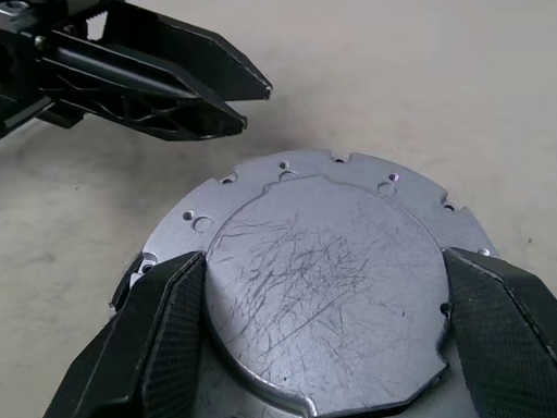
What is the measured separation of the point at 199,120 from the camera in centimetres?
12.9

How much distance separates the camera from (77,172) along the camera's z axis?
204mm

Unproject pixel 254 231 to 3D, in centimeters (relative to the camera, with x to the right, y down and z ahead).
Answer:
(-0.6, 0.6, 10.5)

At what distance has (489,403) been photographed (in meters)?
0.07

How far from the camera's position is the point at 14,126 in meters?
0.13

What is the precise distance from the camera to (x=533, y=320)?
0.217 feet

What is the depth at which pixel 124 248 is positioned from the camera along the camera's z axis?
16.7 centimetres

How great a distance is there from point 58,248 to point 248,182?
3.97 inches

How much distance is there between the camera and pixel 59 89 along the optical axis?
0.441 ft

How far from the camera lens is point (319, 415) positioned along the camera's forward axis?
0.252 ft

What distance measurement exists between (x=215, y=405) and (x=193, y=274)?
2.6 centimetres

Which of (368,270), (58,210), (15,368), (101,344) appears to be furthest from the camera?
(58,210)

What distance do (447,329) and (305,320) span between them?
30mm

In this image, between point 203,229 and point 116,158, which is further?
point 116,158

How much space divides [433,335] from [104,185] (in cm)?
15.9

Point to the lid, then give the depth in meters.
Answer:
(326, 265), 0.098 meters

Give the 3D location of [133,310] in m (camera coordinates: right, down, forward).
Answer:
(-0.025, 0.017, 0.073)

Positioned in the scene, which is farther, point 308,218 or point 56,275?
point 56,275
